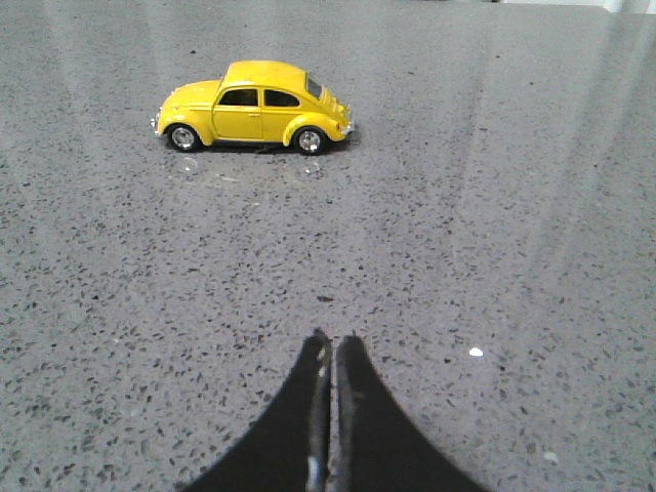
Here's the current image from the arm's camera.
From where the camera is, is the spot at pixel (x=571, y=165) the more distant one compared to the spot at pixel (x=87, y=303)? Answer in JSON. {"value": true}
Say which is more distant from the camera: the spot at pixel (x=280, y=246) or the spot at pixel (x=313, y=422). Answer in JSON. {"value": "spot at pixel (x=280, y=246)"}
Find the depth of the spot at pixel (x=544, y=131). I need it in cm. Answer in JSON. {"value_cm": 31.1}
